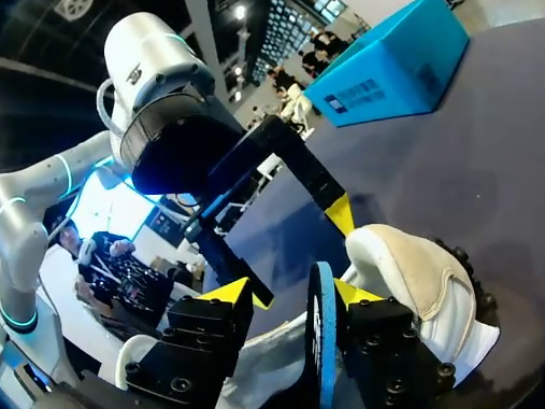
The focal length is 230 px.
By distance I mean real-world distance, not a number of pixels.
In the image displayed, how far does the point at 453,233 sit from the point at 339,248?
0.152 metres

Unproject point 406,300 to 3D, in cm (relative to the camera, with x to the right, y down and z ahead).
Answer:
(5.2, 3.9, 7.2)

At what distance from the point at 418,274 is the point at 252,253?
0.475 meters

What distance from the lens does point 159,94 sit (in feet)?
0.538

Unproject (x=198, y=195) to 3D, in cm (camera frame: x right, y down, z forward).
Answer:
(-6.2, -0.7, 18.1)

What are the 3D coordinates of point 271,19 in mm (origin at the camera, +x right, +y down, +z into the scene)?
(-181, -5841, 5445)

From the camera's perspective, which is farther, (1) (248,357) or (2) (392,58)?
(2) (392,58)

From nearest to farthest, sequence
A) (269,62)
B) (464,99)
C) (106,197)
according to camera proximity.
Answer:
(464,99) → (106,197) → (269,62)

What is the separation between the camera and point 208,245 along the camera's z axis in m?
0.187

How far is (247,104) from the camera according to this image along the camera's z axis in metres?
6.508

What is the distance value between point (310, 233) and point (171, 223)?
15.517ft

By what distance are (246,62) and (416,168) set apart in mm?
7684

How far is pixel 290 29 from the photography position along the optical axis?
5560 mm

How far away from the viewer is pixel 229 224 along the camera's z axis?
3.398 m

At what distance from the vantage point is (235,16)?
5.054 metres

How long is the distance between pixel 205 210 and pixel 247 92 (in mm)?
7422

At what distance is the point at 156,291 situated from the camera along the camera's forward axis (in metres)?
1.235

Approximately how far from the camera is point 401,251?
0.081 metres

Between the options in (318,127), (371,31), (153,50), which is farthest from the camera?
(318,127)

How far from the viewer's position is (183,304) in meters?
0.084

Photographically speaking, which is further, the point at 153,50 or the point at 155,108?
the point at 153,50

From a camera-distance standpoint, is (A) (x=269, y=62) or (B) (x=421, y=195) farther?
(A) (x=269, y=62)

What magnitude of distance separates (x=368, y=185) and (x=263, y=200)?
1.524ft
